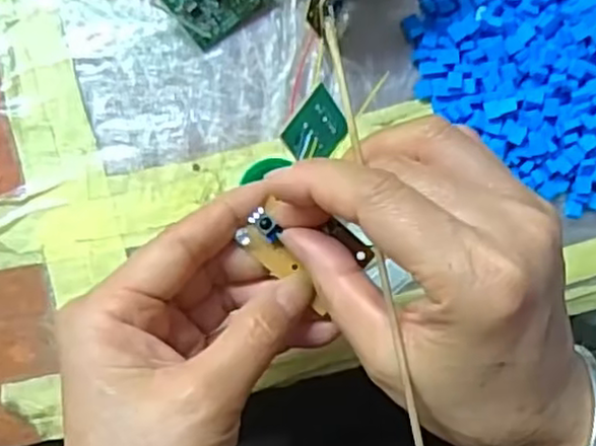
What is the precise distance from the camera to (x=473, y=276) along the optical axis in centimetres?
18.6

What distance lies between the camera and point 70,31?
1.067 ft

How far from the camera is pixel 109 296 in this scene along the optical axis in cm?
22.3

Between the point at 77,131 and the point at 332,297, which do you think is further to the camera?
the point at 77,131

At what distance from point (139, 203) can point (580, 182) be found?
20.7cm

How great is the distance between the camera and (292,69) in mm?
333

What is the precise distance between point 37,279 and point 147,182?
0.065m

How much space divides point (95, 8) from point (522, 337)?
242 mm

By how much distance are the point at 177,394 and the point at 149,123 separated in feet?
0.506

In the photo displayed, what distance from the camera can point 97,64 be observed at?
325 mm

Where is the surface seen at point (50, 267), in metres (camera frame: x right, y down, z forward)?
(-0.109, 0.020, 0.313)

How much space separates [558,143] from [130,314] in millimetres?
216

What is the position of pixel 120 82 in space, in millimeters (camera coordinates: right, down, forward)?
(-79, -62, 324)

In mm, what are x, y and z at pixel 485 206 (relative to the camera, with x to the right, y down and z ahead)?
(56, -5, 205)

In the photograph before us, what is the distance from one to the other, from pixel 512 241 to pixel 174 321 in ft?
0.398

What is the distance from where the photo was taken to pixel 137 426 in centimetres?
20.3

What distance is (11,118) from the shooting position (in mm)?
320

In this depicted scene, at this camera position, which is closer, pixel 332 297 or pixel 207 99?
pixel 332 297

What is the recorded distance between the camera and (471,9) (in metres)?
0.330

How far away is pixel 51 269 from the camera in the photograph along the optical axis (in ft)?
1.026
